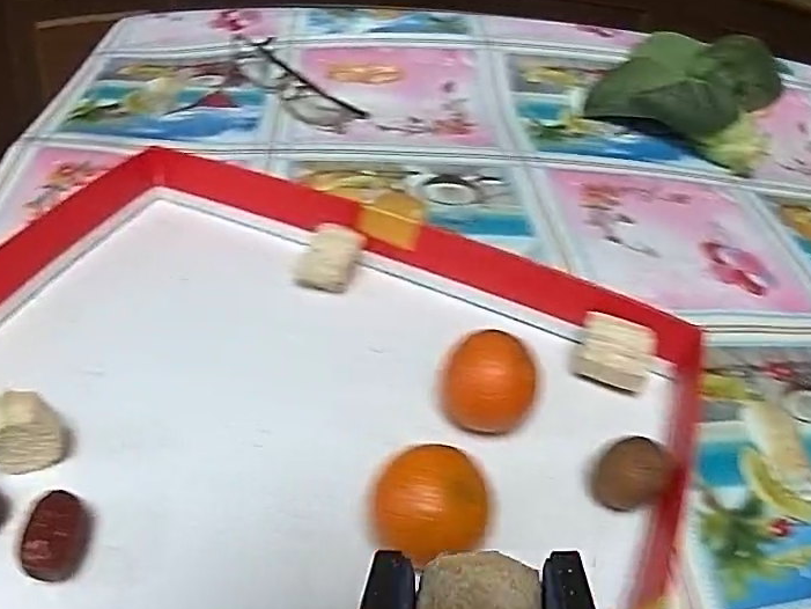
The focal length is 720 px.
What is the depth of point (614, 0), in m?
1.099
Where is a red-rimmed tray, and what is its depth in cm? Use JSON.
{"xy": [208, 178], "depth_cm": 28.4}
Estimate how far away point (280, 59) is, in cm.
42.5
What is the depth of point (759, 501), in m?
0.235
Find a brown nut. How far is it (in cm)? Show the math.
Position in the image: (631, 474)
Opposite edges: (615, 511), (647, 438)
Size in the image = sqrt((647 - 615)^2 + (511 - 438)^2) = 80 px
Real size ≈ 2.4 cm
Distance from the camera = focal length * real size / size in the image = 720 * 2.4 / 80 = 21.6 cm
